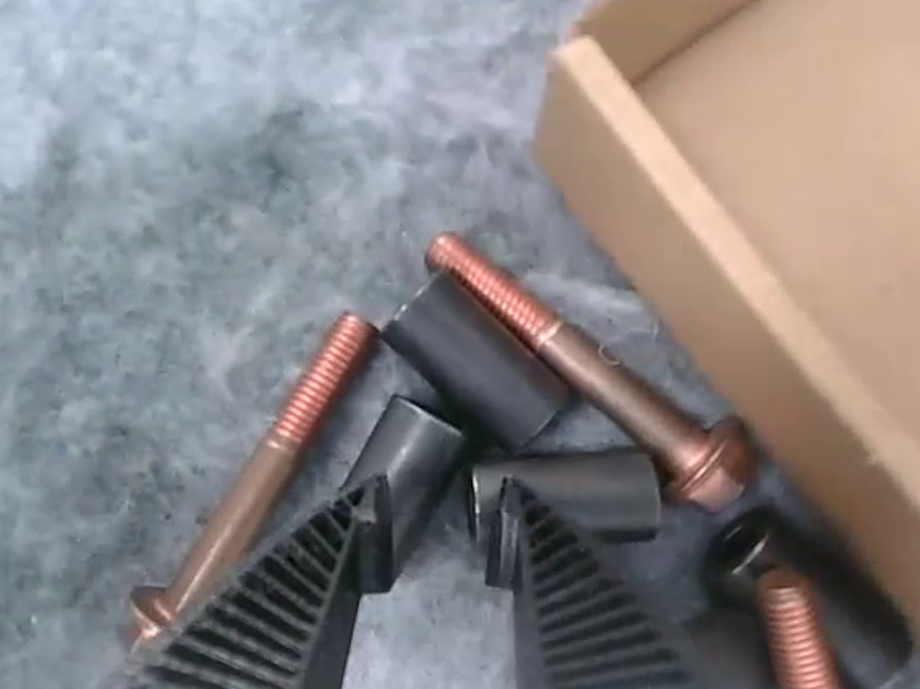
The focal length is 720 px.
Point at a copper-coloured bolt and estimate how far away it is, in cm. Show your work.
Pixel: (238, 519)
Endpoints: (134, 645), (373, 327)
Apparent span = √((373 - 134)² + (645 - 327)²) = 398 px
Real span ≈ 7.2 cm
Depth = focal length × real span / apparent span = 720 × 7.2 / 398 = 13.0 cm
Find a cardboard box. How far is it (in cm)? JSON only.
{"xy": [750, 151], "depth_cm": 15.0}
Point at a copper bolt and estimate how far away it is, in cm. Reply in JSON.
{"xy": [800, 656], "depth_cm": 12.1}
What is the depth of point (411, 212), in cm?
14.8
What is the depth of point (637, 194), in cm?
11.5
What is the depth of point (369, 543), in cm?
11.2
